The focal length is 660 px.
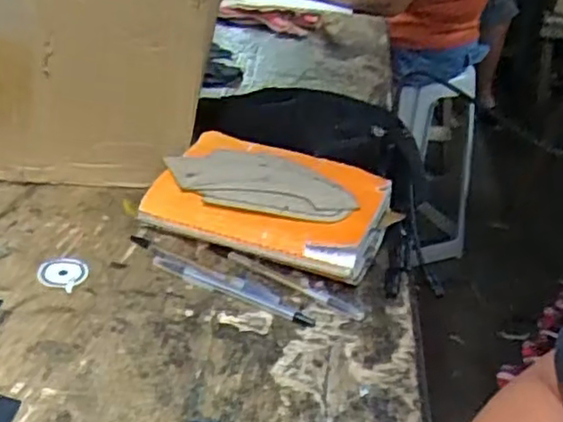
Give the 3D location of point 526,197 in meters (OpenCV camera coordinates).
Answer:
(0.742, -0.042, 2.048)

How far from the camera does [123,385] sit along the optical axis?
1.430 feet

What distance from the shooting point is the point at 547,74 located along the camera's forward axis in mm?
2585

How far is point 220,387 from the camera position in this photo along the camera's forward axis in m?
0.441

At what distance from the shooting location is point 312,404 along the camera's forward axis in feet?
1.440

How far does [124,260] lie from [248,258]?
0.106m

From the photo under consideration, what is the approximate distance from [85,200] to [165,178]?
0.302 feet

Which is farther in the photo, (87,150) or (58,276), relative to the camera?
(87,150)

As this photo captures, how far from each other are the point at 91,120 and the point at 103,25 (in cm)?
9.3

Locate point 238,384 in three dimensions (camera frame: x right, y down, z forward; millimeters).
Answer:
(-29, 117, 447)

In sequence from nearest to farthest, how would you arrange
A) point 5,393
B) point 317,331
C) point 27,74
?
1. point 5,393
2. point 317,331
3. point 27,74

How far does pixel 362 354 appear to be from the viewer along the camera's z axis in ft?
1.596

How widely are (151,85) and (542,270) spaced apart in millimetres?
1727

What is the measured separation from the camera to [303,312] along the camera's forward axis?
20.42 inches

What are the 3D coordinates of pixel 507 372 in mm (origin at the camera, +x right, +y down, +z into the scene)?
(502, 360, 1500)

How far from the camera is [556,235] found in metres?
2.085

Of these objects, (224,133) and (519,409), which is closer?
(519,409)

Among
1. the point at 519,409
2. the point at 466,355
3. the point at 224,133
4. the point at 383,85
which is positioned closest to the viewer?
the point at 519,409

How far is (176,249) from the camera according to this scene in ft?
1.901

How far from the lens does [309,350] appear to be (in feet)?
1.593

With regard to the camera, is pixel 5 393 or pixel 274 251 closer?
pixel 5 393

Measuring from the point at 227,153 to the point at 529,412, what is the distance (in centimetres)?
38.7

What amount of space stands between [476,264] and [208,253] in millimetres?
1530
